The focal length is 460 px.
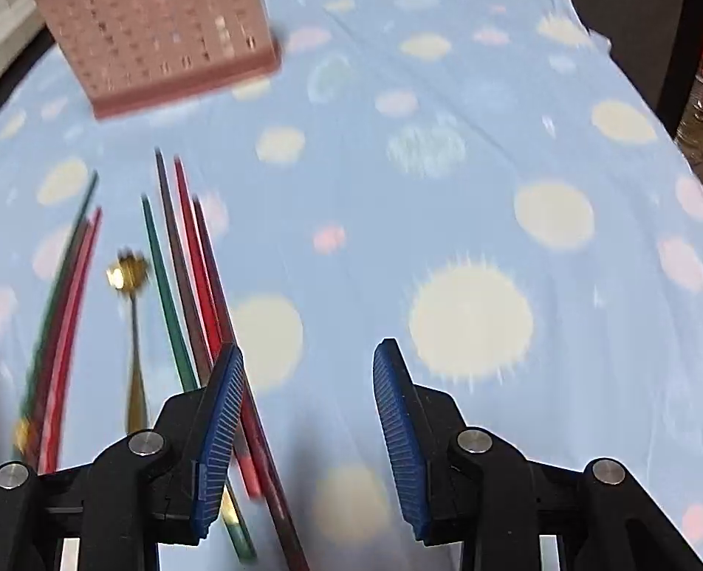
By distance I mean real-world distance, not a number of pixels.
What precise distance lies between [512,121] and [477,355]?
17.4 cm

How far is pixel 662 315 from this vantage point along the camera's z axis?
7.95 inches

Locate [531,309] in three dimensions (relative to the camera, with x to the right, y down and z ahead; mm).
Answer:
(89, 13, 215)

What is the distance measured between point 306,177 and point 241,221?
50 millimetres

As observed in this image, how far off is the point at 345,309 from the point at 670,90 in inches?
47.19

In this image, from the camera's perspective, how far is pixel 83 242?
277 millimetres

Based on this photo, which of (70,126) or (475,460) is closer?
(475,460)

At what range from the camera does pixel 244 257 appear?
0.253 m

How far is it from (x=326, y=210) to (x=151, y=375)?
0.443 feet

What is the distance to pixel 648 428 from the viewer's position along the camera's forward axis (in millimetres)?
174

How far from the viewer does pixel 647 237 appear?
228 mm

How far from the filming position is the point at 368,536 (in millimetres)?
170

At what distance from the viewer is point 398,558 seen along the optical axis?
163 mm

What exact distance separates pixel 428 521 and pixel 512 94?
314mm

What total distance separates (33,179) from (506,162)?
386mm

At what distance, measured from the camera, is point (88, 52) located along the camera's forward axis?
30.3 centimetres

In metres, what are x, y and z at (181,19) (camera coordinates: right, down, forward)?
(-0.130, -0.207, 0.296)

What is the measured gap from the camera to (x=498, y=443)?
0.080 metres

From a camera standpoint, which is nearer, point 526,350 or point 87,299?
point 526,350

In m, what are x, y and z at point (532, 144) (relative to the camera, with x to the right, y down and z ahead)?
(0.121, -0.089, 0.275)

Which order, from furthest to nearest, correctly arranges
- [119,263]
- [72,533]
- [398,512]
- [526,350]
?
[119,263]
[526,350]
[398,512]
[72,533]

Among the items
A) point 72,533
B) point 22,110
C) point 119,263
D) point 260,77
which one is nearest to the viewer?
point 72,533

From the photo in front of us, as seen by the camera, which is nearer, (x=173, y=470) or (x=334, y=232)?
(x=173, y=470)
